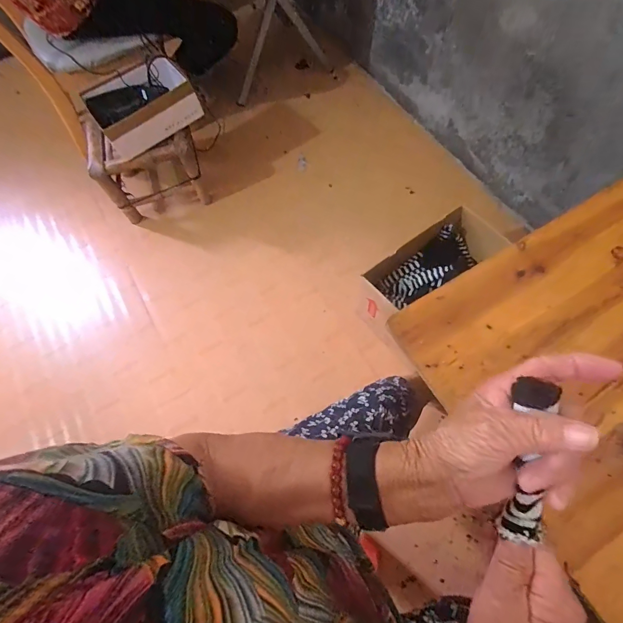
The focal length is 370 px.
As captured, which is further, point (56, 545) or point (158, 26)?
point (158, 26)

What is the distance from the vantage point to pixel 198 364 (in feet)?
3.549

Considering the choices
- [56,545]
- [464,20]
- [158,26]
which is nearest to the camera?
[56,545]

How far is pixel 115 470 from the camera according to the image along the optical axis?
211 millimetres

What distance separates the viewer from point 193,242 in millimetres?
1224

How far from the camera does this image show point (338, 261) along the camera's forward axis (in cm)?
116.7

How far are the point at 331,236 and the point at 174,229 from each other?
20.93 inches

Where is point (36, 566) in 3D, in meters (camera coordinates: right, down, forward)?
(-0.105, 0.097, 0.140)

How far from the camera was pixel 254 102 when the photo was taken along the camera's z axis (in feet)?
4.526

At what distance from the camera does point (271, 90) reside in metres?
1.373

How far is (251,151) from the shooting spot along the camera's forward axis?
4.321 feet

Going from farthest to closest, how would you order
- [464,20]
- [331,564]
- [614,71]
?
[464,20] > [614,71] > [331,564]

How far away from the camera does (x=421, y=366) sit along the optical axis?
574 millimetres

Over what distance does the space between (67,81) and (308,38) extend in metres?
0.809

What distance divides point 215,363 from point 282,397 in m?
0.225

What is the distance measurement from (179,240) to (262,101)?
2.067 feet

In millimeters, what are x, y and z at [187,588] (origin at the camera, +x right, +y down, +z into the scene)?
(-65, 145, 193)

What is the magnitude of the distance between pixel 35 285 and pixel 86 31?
35.17 inches

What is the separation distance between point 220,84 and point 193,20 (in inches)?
7.60

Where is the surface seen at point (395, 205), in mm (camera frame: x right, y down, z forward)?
(281, -354, 1231)

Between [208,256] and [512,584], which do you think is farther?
[208,256]

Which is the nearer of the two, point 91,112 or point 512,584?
point 512,584

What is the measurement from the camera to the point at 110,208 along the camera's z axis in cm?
122.8
